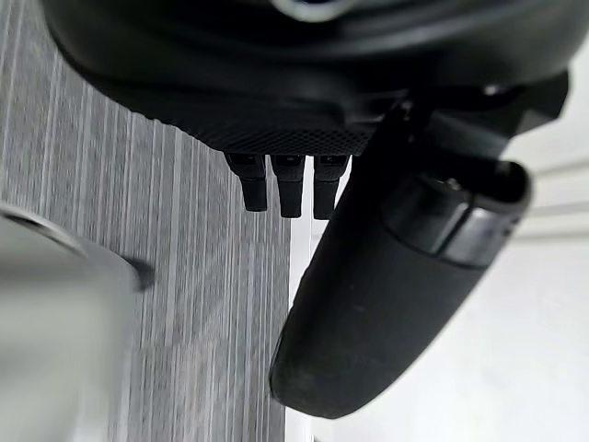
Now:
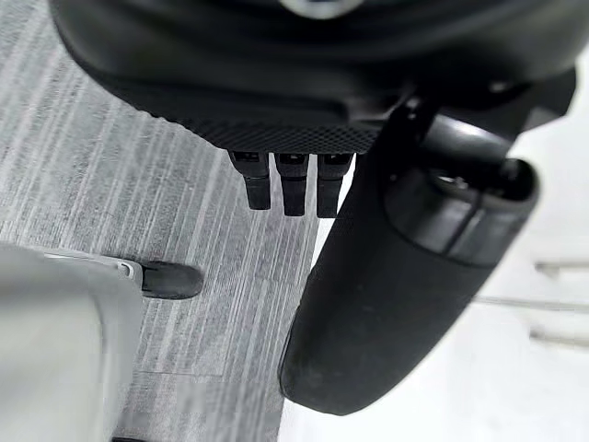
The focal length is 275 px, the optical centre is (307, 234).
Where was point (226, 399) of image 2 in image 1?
[236, 354]
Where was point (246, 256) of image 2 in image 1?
[229, 223]
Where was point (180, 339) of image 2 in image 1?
[182, 310]
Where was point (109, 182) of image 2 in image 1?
[72, 167]
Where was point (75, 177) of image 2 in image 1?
[33, 165]
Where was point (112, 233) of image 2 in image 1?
[90, 219]
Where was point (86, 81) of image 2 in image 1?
[22, 57]
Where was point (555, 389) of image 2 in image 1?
[513, 281]
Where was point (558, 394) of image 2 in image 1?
[515, 284]
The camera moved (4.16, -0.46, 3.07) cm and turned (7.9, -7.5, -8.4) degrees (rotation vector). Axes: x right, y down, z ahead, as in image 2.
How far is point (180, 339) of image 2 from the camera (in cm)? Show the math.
Match in image 1: (182, 310)
Lens distortion: small
With the camera's turn undone = (182, 310) rotated by (-7.9, 7.5, 8.4) degrees = (207, 331)
Parallax in x = 207 - 180 = 27 px
Pixels from centre = 207 - 307 = -100 px
Depth = (focal length · move right - pixels from centre · move ahead) / parallax = (275 · 4.16 - (-100) · 3.07) / 27 = (1144 - (-307)) / 27 = 1451 / 27 = 53.7 cm
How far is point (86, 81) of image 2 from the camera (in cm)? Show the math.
Match in image 1: (22, 57)
Lens distortion: too large to triangulate
Depth by eye ≈ 50.7 cm
